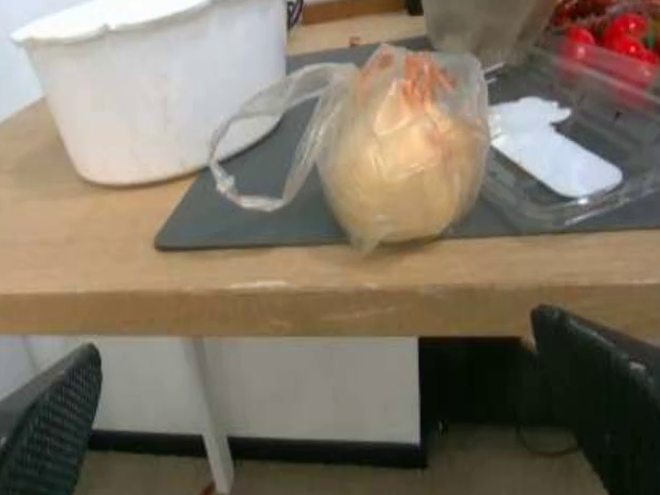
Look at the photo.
The spot at pixel (441,75) and the bun at (397,159) sit about 0.052 metres from each other.
In this photo, of the spot at pixel (418,164) and the spot at pixel (138,245), the more distant one is the spot at pixel (138,245).
Between the spot at pixel (441,75) and the spot at pixel (28,463), the more distant from the lens is the spot at pixel (441,75).
Between the bun at (397,159) and the spot at pixel (393,361), the one that comes first in depth is the bun at (397,159).
